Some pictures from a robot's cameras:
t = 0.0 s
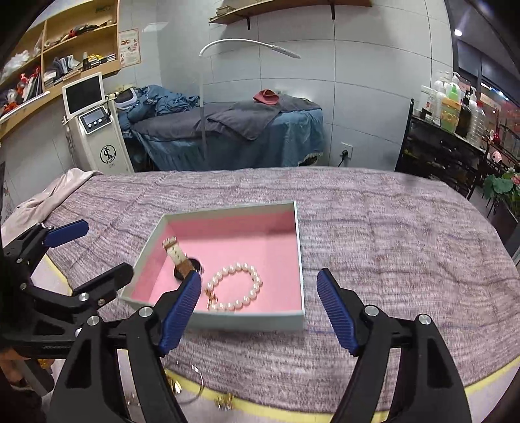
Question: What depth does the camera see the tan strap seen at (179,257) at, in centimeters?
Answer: 20.8

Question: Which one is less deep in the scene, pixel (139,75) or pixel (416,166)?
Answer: pixel (416,166)

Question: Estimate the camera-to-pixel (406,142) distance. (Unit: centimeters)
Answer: 54.0

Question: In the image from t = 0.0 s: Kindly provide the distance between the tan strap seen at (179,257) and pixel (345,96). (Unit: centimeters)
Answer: 125.7

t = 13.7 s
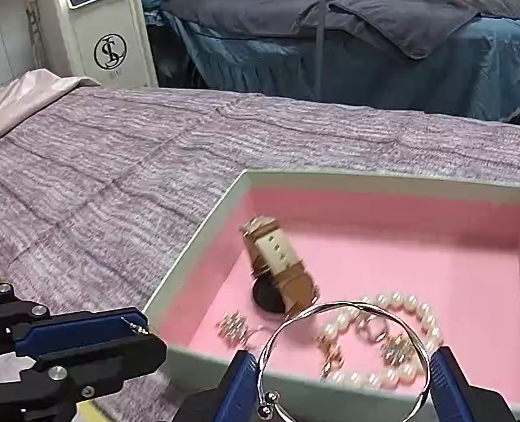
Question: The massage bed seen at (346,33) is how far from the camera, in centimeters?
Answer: 77.8

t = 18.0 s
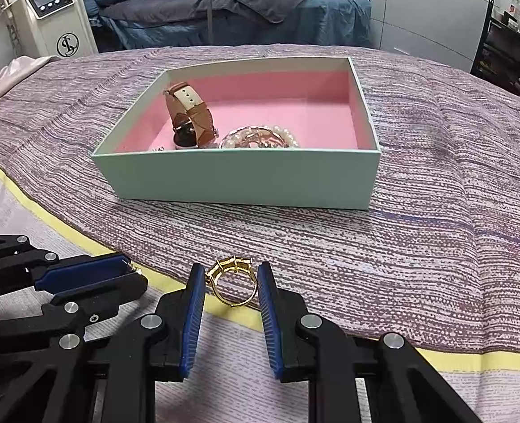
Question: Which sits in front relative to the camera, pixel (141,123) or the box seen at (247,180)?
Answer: box seen at (247,180)

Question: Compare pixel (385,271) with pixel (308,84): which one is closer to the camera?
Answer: pixel (385,271)

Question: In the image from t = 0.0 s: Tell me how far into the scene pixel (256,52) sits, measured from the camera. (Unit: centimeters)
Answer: 111.8

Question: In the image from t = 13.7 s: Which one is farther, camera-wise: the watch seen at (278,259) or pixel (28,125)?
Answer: pixel (28,125)

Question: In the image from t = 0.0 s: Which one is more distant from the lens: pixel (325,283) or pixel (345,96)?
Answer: pixel (345,96)

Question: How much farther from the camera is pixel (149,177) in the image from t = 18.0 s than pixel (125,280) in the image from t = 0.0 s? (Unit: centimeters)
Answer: 6.3

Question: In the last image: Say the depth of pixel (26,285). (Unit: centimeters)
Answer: 10.6

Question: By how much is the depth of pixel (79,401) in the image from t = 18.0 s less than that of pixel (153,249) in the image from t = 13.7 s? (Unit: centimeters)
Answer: 26.3

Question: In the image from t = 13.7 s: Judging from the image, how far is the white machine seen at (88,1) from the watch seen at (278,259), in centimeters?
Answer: 139.0

